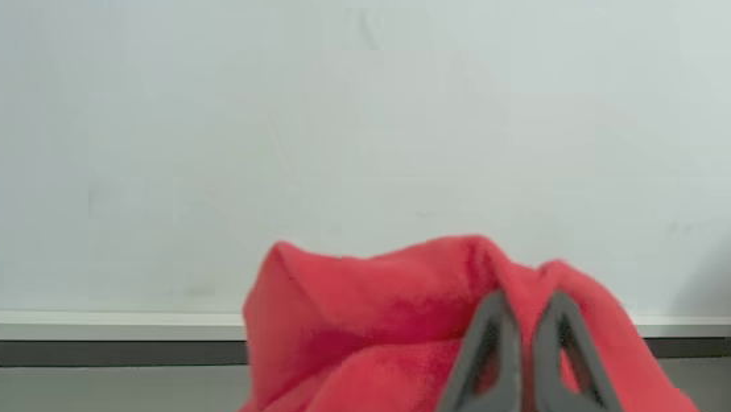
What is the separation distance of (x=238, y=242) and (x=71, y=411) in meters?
0.225

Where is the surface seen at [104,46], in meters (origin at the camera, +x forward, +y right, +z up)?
(0.514, -0.180, 0.111)

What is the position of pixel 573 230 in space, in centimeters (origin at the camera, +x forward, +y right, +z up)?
(63.6, 21.2, -2.4)

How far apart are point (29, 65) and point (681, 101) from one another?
52.0 centimetres

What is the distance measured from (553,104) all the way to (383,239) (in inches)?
8.01

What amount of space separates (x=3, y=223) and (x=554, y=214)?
0.478 m

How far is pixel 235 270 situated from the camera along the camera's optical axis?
63.9cm

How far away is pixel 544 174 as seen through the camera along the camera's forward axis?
23.42 inches

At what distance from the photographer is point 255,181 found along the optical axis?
58.4 centimetres

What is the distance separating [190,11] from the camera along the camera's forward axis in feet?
1.642

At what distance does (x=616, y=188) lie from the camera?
60.9cm

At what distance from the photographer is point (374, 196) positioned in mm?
599

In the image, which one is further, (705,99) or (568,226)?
(568,226)

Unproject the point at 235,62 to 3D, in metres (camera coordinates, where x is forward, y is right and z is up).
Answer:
(0.523, -0.093, 0.106)

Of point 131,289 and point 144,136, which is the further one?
point 131,289

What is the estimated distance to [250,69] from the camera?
527mm

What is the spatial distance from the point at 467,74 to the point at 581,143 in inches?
5.13

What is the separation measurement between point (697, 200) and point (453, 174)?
0.266 metres

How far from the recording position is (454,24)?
1.674 ft

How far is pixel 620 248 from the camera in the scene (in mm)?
656
